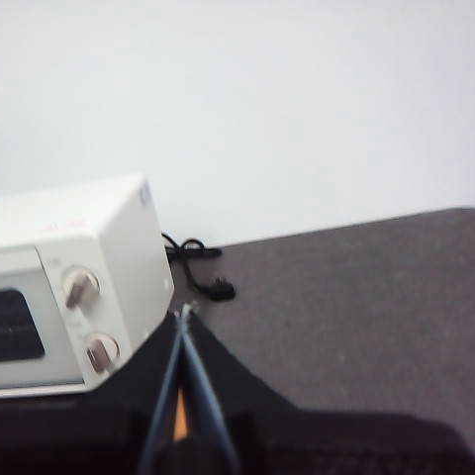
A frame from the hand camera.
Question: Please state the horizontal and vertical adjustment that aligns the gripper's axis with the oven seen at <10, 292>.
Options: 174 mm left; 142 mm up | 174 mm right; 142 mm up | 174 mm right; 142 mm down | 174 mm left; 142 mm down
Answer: 174 mm left; 142 mm down

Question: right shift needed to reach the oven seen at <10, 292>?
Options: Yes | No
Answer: No

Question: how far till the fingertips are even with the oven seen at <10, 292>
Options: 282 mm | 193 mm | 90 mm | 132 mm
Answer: 282 mm

